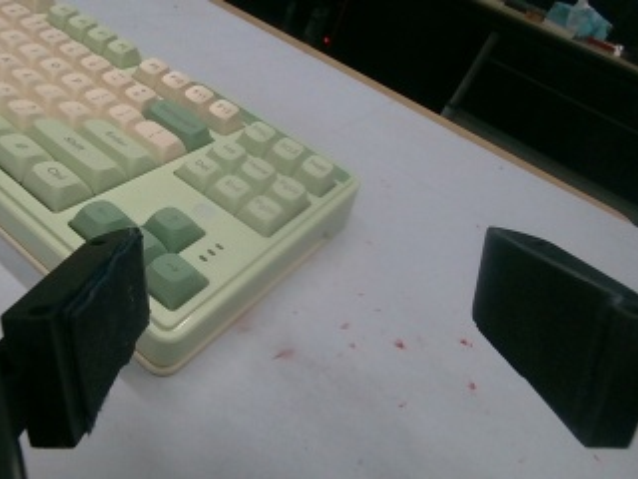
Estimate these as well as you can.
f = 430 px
between the arrow keys at <172, 226> and point <210, 30> which is further from camera
Reply in plain English.
In terms of distance to the camera, between the arrow keys at <172, 226> and point <210, 30> the larger belongs to point <210, 30>.
Distance of point <250, 320> from the lens? Reply in plain English.
Along the camera's viewing axis, point <250, 320> is 0.185 m out.
Point <306, 404> and point <242, 142>: which one is nearer to the camera? Reply in plain English.
Comparing point <306, 404> with point <242, 142>, the nearer to the camera is point <306, 404>.
